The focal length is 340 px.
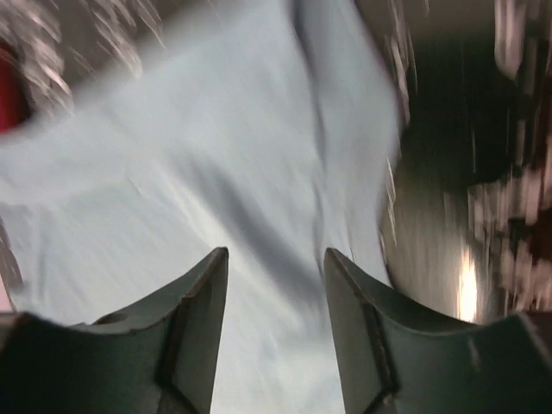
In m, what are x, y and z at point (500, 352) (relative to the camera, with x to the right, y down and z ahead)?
(0.025, 0.016, 0.037)

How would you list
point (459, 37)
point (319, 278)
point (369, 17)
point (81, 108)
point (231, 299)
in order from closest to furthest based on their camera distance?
point (459, 37)
point (369, 17)
point (319, 278)
point (231, 299)
point (81, 108)

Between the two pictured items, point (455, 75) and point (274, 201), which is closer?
point (455, 75)

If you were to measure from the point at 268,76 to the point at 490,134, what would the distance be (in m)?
0.161

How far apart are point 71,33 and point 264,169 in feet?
0.984

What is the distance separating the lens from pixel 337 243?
26.4cm

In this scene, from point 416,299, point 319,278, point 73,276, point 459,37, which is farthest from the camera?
point 73,276

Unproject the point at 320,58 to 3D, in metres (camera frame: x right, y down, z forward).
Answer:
(0.029, -0.109, 0.241)

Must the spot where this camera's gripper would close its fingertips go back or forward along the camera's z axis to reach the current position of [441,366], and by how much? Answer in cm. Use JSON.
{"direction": "back", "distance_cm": 9.9}

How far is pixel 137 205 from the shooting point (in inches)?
15.24

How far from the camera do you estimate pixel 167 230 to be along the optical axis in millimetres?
367

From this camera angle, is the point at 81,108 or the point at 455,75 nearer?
the point at 455,75

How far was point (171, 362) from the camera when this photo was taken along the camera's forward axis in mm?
70

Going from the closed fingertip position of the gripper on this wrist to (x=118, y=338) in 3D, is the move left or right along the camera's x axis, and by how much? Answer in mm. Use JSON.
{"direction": "left", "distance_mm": 21}

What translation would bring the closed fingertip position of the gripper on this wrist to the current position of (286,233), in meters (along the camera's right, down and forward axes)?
(0.008, 0.000, 0.137)

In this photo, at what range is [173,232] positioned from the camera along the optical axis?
1.189ft

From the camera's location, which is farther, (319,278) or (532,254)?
(319,278)

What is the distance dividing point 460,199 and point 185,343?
0.640ft

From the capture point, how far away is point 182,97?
31.6 cm

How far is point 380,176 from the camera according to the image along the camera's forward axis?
236 mm

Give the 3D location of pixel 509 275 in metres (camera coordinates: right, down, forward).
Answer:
(0.143, 0.040, 0.208)

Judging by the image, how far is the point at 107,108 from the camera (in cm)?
37.9

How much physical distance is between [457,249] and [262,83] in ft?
0.619

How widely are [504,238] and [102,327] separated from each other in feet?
0.730

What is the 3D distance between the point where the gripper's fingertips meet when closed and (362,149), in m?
0.125

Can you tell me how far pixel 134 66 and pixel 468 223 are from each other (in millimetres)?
335

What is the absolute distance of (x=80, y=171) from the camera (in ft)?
1.420
